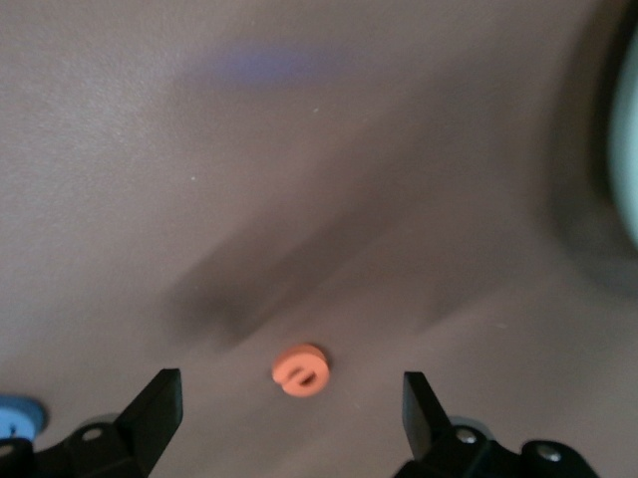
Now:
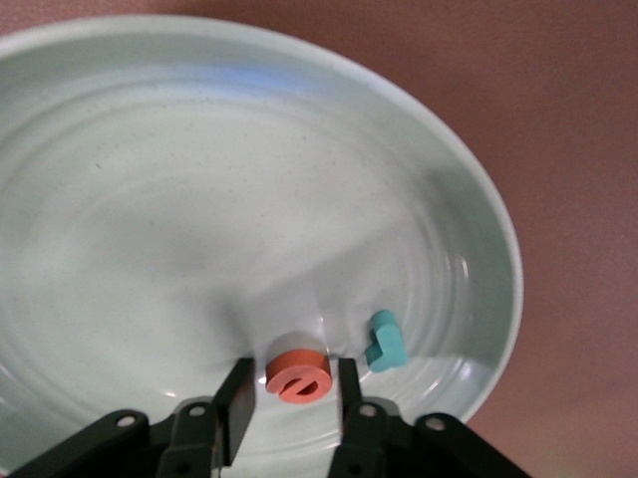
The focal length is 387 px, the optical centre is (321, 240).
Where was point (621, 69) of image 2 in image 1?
out of view
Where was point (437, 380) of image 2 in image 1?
out of view
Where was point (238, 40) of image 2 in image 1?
out of view
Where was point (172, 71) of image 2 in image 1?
out of view
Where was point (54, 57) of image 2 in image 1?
out of view
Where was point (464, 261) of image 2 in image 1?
out of view
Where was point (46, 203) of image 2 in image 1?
out of view
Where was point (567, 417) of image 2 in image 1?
out of view
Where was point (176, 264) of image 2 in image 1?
out of view
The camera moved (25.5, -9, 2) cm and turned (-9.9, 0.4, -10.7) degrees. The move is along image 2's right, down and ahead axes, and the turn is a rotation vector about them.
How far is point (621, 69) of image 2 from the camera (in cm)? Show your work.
Match in image 1: out of view, so can't triangulate
Depth by eye ≈ 10.8 cm
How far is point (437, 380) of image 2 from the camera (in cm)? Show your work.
Match in image 1: out of view, so can't triangulate
Depth by eye ≈ 15.4 cm
